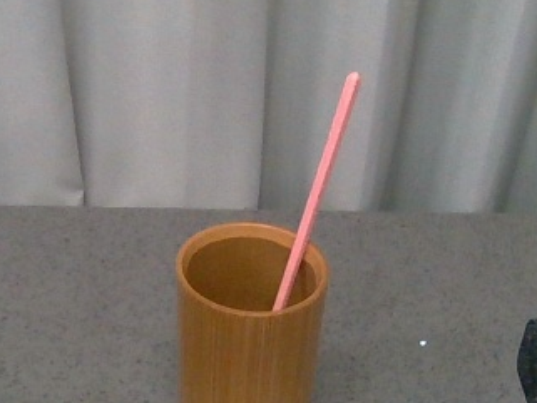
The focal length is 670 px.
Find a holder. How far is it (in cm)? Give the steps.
Location: (251, 357)
Edges: (181, 349), (317, 349)
Apparent size = 317 - 181 = 136 px
Actual size ≈ 7.4 cm
Depth = focal length × actual size / apparent size = 670 × 7.4 / 136 = 36.5 cm
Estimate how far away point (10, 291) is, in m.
0.542
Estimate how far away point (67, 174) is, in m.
0.642
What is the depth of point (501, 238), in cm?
60.8
